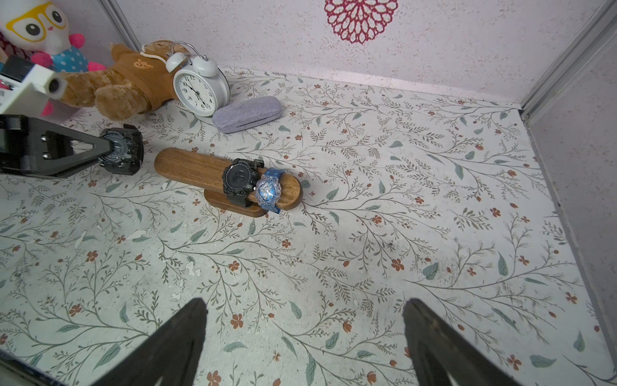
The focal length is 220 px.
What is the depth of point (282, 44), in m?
0.620
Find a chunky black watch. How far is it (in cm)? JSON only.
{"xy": [241, 176], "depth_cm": 32.1}
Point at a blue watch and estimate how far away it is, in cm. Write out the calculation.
Pixel: (268, 185)
Edge pixels: (266, 209), (270, 168)
Size in the image = sqrt((270 - 266)**2 + (209 - 168)**2) = 41 px
Actual size ~ 5.7 cm
Distance from the camera = focal length * actual size / size in the image = 220 * 5.7 / 41 = 30.6 cm
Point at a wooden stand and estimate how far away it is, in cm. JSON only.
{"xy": [196, 169], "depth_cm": 35.0}
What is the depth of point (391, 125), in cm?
50.9
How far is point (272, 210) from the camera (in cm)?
33.1
